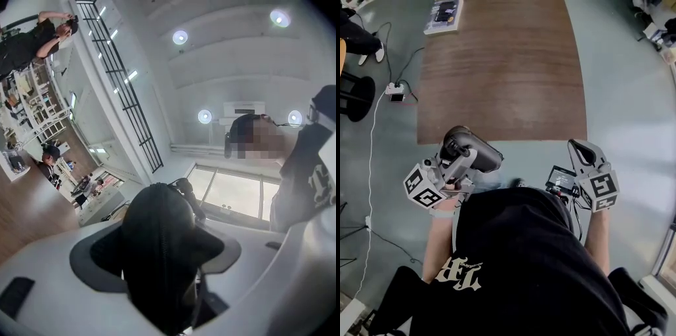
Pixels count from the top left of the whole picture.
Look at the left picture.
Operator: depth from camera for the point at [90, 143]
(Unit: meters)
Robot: 5.484 meters
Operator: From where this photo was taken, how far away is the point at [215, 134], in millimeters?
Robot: 3909 millimeters
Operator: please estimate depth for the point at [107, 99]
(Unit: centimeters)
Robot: 204.7 centimeters
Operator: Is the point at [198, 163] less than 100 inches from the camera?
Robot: no
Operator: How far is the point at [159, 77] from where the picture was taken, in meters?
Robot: 3.435 meters
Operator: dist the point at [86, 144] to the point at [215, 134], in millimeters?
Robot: 7938 millimeters
